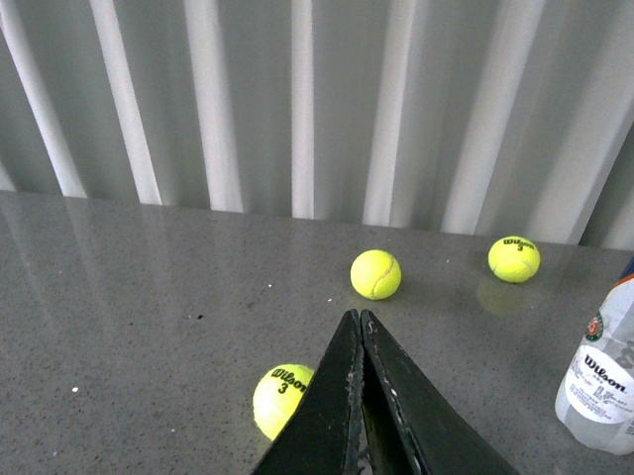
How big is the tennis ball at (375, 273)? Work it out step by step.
Real size: about 6.5 cm
Endpoints: (375, 249), (375, 299)
Apparent size = 299 - 249 = 50 px
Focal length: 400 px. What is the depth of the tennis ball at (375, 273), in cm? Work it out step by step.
Depth = focal length * real size / apparent size = 400 * 6.5 / 50 = 52.0 cm
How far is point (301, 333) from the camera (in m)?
0.477
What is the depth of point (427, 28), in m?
0.541
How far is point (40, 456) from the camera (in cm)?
33.9
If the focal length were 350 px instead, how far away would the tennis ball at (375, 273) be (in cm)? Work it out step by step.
Depth = focal length * real size / apparent size = 350 * 6.5 / 50 = 45.5 cm
